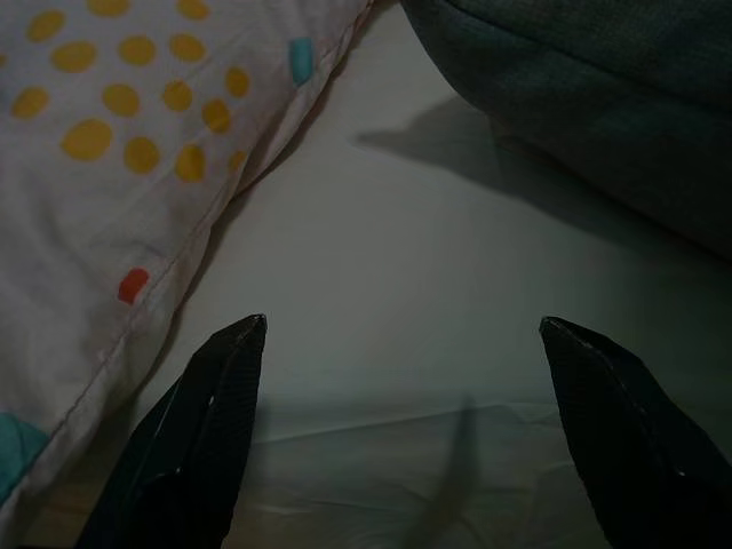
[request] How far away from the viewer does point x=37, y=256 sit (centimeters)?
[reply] 15.3 cm
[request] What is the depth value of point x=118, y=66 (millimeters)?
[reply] 188 mm
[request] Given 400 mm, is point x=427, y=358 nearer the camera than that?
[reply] yes
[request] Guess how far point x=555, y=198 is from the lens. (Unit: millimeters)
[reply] 264 mm
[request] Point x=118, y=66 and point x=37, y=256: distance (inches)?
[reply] 3.4 in
